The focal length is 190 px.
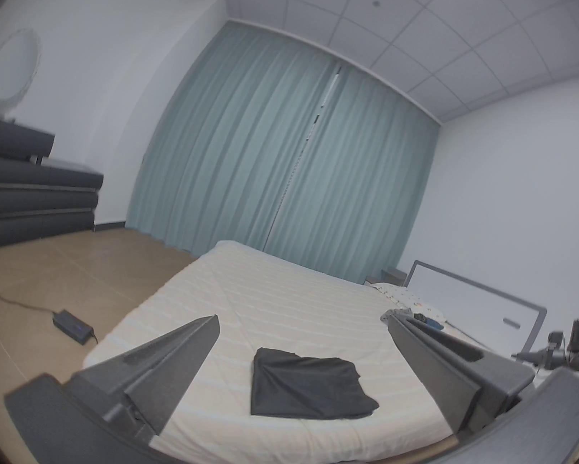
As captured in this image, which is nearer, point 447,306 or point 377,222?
point 447,306

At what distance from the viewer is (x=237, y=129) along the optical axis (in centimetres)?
178.6

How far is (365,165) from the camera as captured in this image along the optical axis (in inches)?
77.19

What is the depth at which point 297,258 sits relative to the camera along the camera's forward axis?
2005 mm

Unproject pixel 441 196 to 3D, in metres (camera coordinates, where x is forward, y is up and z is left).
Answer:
(1.786, 0.415, -1.796)

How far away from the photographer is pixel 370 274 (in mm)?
2161

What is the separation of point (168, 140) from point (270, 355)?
2.254 meters

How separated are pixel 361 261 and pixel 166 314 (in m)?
2.050

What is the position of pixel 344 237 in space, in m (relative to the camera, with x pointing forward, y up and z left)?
(2.044, -0.067, -0.614)

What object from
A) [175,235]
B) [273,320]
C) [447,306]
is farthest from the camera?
[175,235]

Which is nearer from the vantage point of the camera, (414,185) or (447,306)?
(447,306)

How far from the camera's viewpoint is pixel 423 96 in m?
1.717

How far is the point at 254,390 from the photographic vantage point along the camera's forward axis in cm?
33.0

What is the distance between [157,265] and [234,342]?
1432 millimetres

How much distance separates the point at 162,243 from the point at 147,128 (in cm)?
129.4

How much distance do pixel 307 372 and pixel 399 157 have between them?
243.6 cm

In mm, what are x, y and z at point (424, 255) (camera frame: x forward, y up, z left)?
(1811, -275, -1532)

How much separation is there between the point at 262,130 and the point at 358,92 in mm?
1291

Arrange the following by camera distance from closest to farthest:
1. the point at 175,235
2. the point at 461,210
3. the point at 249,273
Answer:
the point at 249,273
the point at 461,210
the point at 175,235

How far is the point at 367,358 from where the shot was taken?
1.915ft

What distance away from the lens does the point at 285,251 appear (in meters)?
1.982

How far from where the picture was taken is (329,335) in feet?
2.270
